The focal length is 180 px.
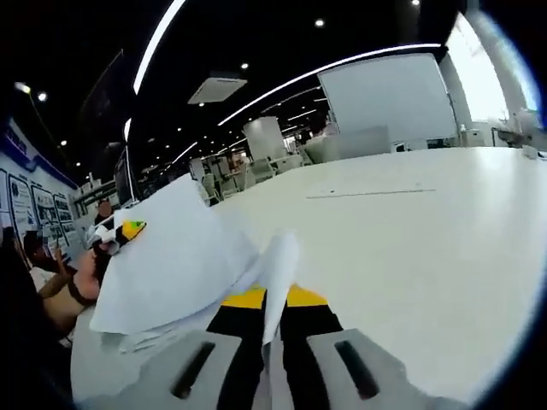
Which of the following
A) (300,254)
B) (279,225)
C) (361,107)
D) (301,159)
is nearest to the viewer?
(300,254)

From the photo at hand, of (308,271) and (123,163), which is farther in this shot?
(123,163)

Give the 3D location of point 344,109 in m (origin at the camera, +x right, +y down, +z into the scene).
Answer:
(0.467, -0.647, 1.001)

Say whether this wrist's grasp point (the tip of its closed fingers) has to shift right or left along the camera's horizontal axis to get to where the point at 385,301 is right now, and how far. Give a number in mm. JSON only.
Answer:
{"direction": "right", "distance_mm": 74}

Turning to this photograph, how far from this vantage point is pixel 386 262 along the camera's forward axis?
144 millimetres

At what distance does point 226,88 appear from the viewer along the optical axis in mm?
2829

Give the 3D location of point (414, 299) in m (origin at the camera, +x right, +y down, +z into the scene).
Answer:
(0.106, 0.070, 0.092)

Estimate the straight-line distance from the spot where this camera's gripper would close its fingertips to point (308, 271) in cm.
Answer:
5.7

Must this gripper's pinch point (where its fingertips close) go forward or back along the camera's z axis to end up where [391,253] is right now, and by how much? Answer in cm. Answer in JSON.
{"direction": "forward", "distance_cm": 2.5}

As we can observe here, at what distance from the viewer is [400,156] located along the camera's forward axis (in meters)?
0.587

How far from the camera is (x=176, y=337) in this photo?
4.72 inches

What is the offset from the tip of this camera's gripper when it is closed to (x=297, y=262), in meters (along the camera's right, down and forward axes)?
(0.016, 0.008, 0.072)

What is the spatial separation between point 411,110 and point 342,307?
1.249 meters

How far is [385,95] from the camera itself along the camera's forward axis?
81.7 centimetres

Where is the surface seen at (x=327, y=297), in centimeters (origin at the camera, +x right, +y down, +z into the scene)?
(4.5, 7.7, 13.4)

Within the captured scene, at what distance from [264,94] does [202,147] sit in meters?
2.297

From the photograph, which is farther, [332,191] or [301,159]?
[301,159]

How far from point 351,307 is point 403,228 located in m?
0.130

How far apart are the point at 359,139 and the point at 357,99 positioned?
30.9 centimetres

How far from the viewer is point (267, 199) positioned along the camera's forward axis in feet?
1.818

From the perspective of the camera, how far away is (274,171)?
3.542 metres

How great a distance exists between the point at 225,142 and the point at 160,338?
209.38 inches

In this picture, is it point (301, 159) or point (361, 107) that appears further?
point (301, 159)

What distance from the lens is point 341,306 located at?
120mm

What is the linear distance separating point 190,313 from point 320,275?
0.145m

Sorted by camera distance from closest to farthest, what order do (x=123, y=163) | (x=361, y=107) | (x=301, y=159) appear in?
(x=123, y=163), (x=361, y=107), (x=301, y=159)

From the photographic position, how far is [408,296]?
0.097m
